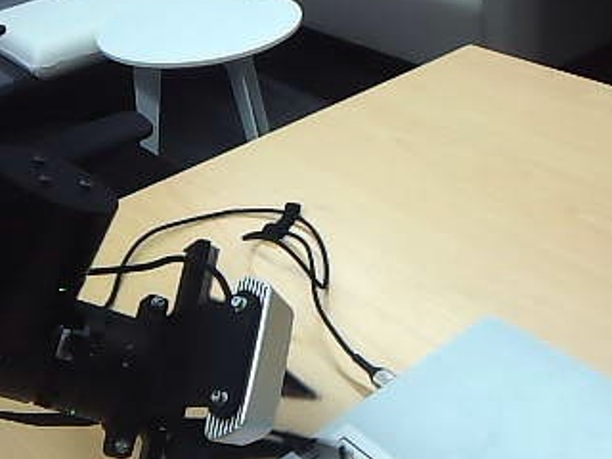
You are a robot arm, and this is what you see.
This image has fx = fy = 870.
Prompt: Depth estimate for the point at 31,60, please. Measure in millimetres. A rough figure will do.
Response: The depth of the point at 31,60 is 2275 millimeters.

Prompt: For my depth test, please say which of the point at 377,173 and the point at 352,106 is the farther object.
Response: In terms of distance to the camera, between the point at 377,173 and the point at 352,106 the larger belongs to the point at 352,106.

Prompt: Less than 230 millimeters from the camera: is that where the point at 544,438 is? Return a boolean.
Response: false

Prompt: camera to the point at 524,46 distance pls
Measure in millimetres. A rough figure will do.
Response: The picture puts the point at 524,46 at a depth of 2185 millimeters.

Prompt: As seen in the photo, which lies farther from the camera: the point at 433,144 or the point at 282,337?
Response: Comparing how far the point at 433,144 and the point at 282,337 are from the camera, the farther is the point at 433,144.

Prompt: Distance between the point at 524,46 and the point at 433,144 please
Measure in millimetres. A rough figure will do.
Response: A string stretched from the point at 524,46 to the point at 433,144 would measure 1478 millimeters.

